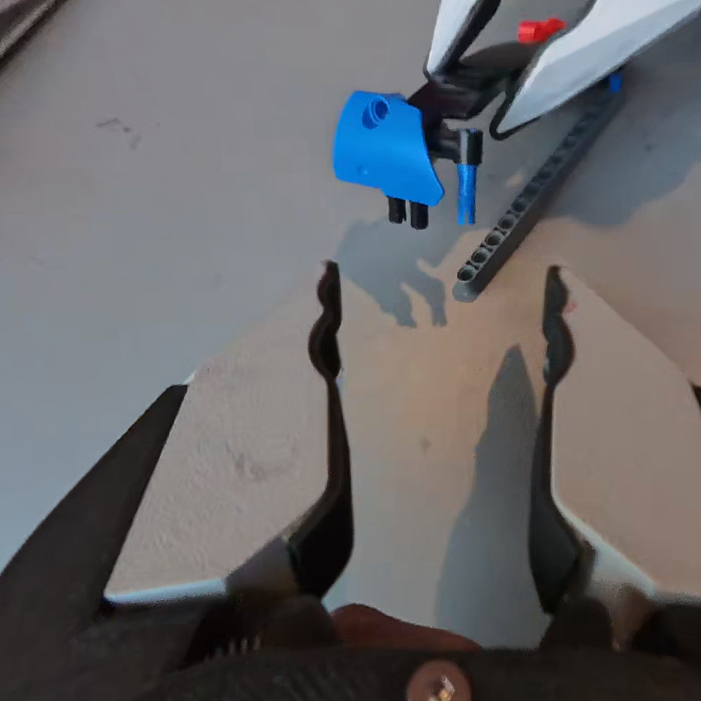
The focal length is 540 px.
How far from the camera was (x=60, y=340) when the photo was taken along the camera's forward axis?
19.7 centimetres

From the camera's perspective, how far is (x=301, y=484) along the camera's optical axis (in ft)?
0.257

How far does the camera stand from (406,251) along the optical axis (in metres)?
0.195

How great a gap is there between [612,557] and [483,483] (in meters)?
0.112

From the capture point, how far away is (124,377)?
0.629 feet

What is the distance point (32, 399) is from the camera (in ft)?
0.631

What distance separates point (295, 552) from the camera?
0.071 meters

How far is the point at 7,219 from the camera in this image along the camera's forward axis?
20.9cm

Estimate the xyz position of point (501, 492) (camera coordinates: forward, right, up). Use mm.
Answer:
(172, 50, -45)

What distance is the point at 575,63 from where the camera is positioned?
135 millimetres

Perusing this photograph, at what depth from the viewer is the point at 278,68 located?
218 mm

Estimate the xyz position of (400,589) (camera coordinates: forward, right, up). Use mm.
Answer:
(168, 17, -72)

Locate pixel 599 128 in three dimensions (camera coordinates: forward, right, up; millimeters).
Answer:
(197, 100, 90)
